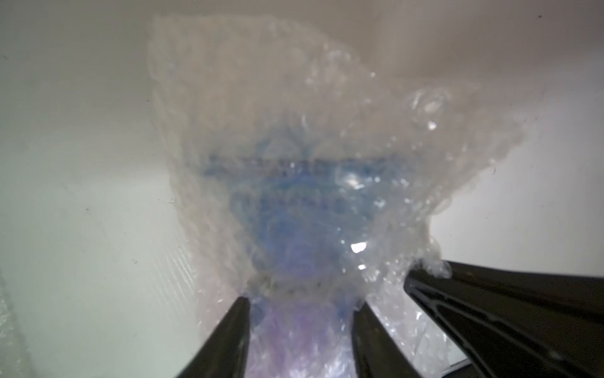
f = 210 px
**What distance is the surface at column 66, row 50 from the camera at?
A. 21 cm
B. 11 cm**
B

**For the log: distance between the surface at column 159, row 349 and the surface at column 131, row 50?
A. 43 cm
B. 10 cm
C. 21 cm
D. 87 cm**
C

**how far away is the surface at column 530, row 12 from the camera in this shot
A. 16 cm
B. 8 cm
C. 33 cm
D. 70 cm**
A

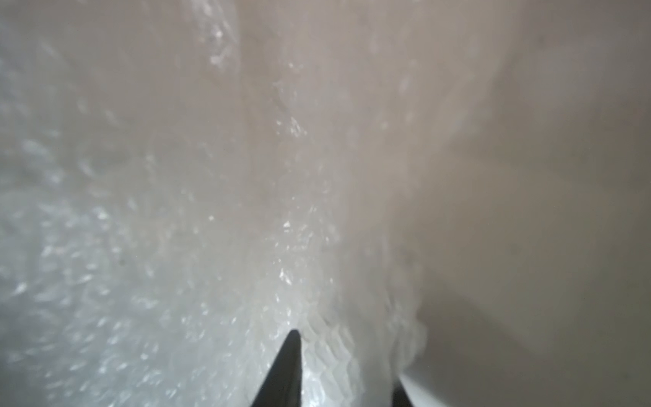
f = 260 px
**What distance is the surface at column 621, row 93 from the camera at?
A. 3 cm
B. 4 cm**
B

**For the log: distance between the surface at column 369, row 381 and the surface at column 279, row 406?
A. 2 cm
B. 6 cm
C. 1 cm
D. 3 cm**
D

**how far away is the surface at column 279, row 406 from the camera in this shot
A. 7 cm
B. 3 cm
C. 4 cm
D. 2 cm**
A

